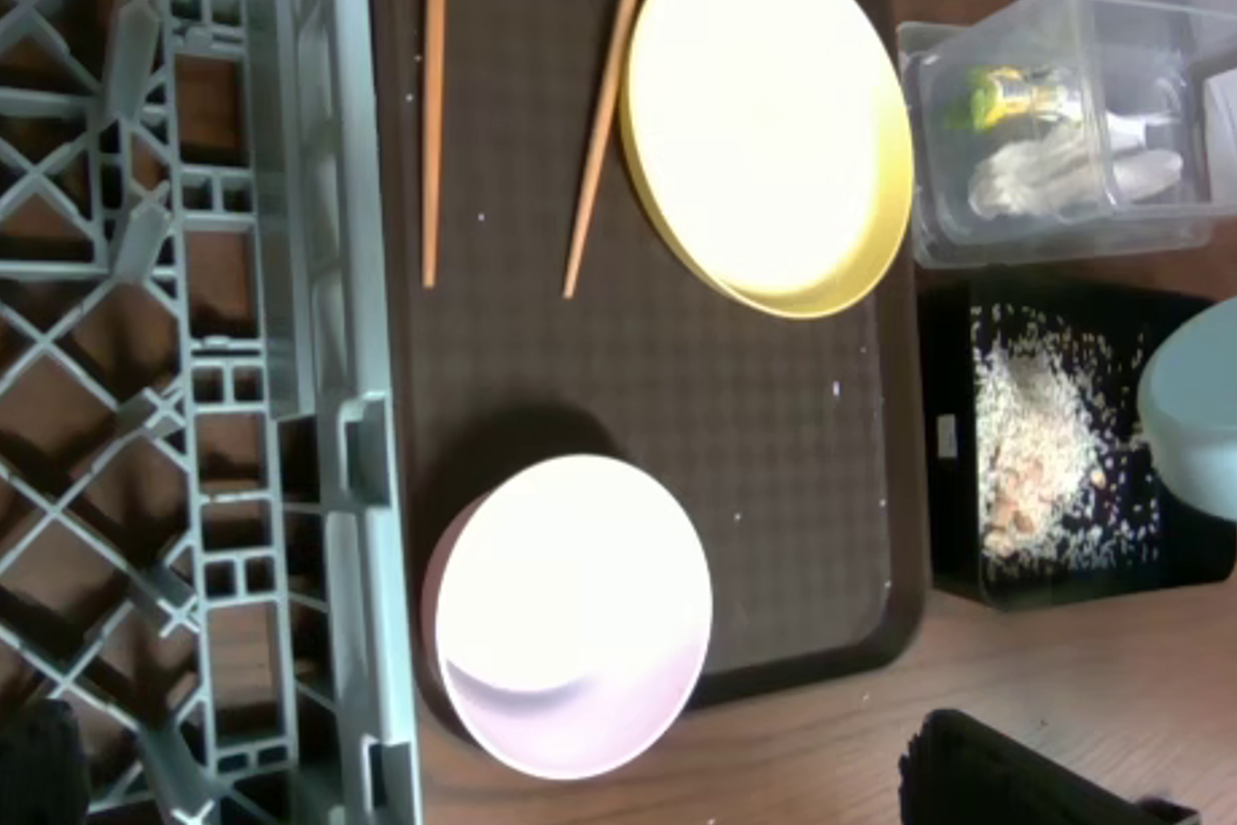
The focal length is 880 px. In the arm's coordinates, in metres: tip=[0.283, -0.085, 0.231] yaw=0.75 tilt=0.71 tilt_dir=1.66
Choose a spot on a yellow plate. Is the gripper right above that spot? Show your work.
Yellow plate: at (765, 100)
Going straight down, the gripper lands at: (180, 589)
Offset right in the image ≈ 0.266 m
Offset up in the image ≈ 0.232 m
Image right, in the arm's axes = (cos(yaw), sin(yaw)) = (cos(0.75), sin(0.75)) = (0.732, 0.682)
Image up, in the arm's axes = (-sin(yaw), cos(yaw)) = (-0.682, 0.732)
Move = offset right × image right + offset up × image up = 0.266 × (0.732, 0.682) + 0.232 × (-0.682, 0.732) = (0.036, 0.351) m
Goal = tip + move = (0.283, -0.085) + (0.036, 0.351) = (0.319, 0.266) m
Length of the move = √(0.036² + 0.351²) = 0.353 m
Lined up (within 0.02 m)? 0.353 ≥ 0.02, so no
